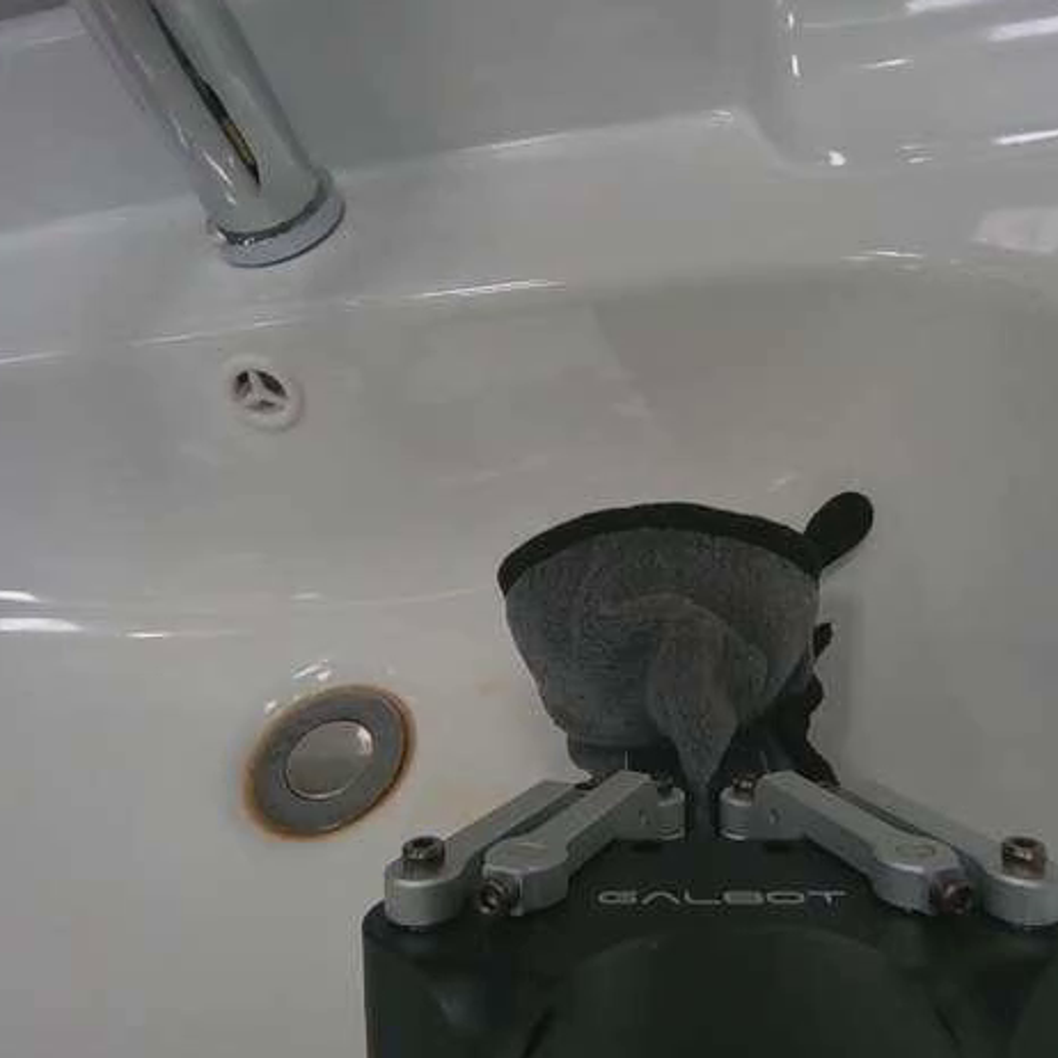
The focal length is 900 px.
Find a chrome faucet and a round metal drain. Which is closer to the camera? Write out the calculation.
Chrome faucet: at (182, 56), depth ≈ 27.3 cm
Round metal drain: at (333, 754), depth ≈ 33.4 cm
Depths: 27.3 < 33.4
Closer to the camera: chrome faucet
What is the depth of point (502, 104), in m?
0.330
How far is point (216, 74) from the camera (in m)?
0.281
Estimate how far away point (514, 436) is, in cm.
31.5
